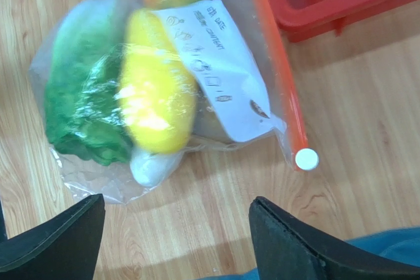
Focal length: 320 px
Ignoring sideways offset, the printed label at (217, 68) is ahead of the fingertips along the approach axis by 4.8 inches.
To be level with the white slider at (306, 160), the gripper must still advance 2.5 inches.
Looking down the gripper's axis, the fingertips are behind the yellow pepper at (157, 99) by 4.6 inches.
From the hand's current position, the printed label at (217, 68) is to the right.
